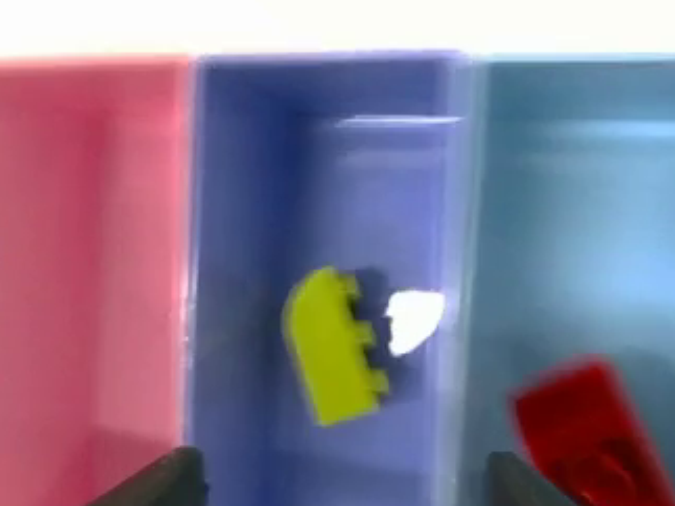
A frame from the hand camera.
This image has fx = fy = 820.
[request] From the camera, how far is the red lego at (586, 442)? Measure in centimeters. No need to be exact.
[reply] Roughly 24 centimeters.
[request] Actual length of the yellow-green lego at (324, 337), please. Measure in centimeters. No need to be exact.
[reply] Roughly 5 centimeters.
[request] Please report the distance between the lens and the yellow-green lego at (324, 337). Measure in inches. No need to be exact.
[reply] Roughly 10 inches.
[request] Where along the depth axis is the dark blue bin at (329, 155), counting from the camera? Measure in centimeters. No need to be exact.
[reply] Roughly 29 centimeters.
